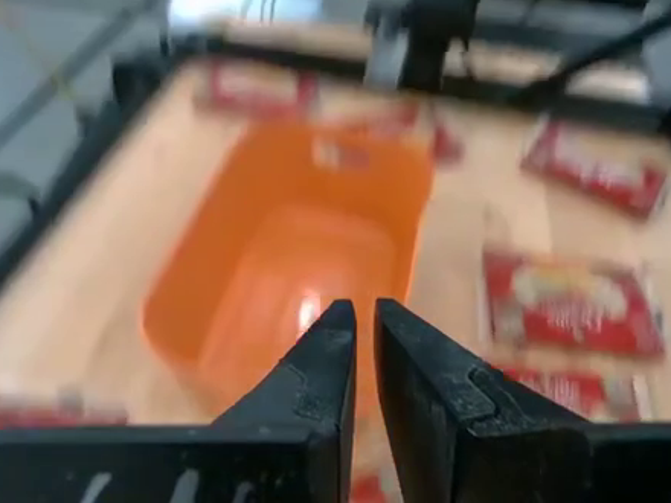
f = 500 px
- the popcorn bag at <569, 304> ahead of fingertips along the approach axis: 33.2 centimeters
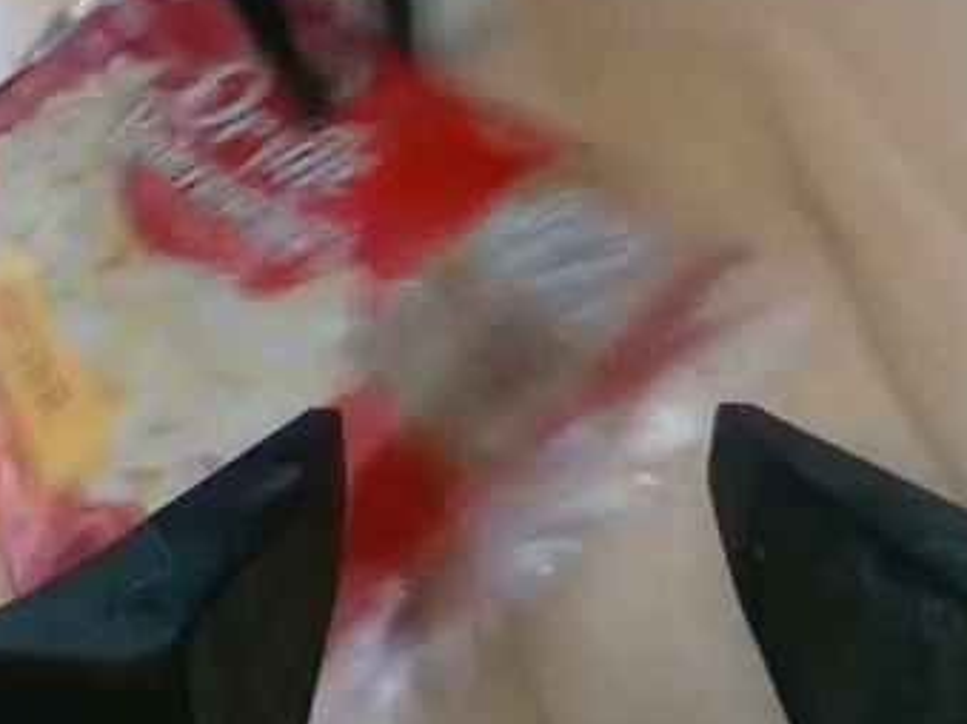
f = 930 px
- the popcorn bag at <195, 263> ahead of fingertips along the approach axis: 5.8 centimeters
